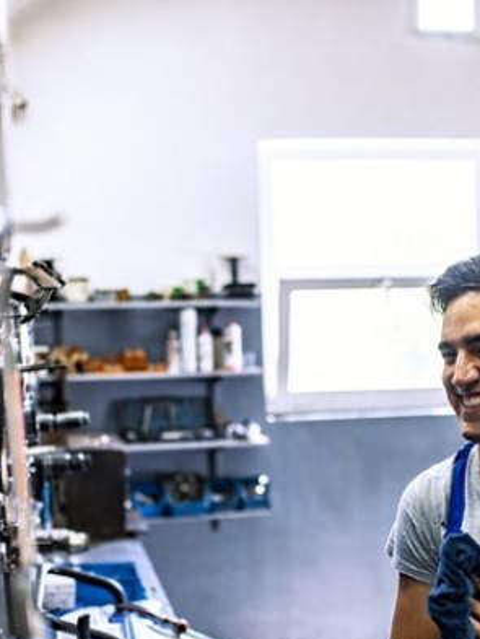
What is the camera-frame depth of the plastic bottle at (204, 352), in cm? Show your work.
Edge pixels: (205, 326), (206, 372)
Actual span across the view ≈ 19.6 cm
Span in pixels = sqrt((206 - 205)^2 + (372 - 326)^2) = 46 px
Focal length ≈ 980 px
Distance from the camera = focal length * actual span / span in pixels = 980 * 19.6 / 46 = 417.6 cm
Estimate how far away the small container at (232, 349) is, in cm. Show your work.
Edge pixels: (231, 321), (233, 372)
Actual span across the view ≈ 21.0 cm
Span in pixels = sqrt((233 - 231)^2 + (372 - 321)^2) = 51 px
Distance from the camera = focal length * actual span / span in pixels = 980 * 21.0 / 51 = 403.5 cm
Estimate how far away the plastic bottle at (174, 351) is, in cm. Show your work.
Edge pixels: (173, 329), (173, 373)
Actual span across the view ≈ 18.6 cm
Span in pixels = 373 - 329 = 44 px
Distance from the camera = focal length * actual span / span in pixels = 980 * 18.6 / 44 = 414.3 cm
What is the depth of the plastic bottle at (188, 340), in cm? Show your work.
Edge pixels: (188, 307), (188, 373)
Actual span across the view ≈ 27.3 cm
Span in pixels = 373 - 307 = 66 px
Distance from the camera = focal length * actual span / span in pixels = 980 * 27.3 / 66 = 405.4 cm
